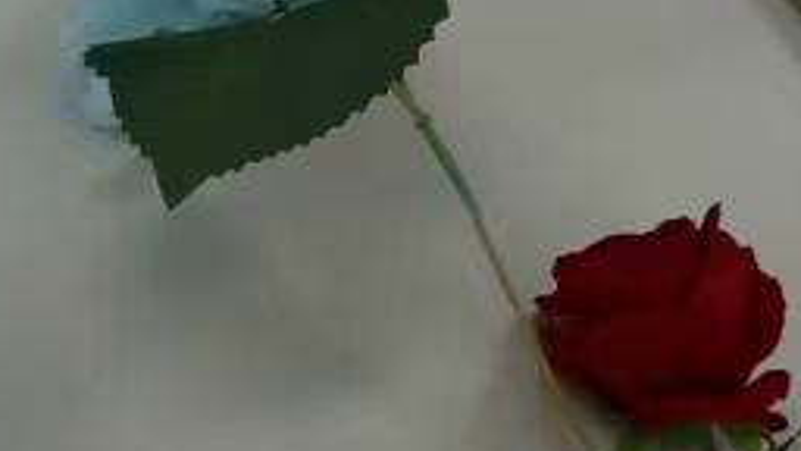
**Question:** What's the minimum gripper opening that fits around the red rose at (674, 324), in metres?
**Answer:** Around 0.079 m across.

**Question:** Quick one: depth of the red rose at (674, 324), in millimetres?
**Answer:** The depth is 391 mm.

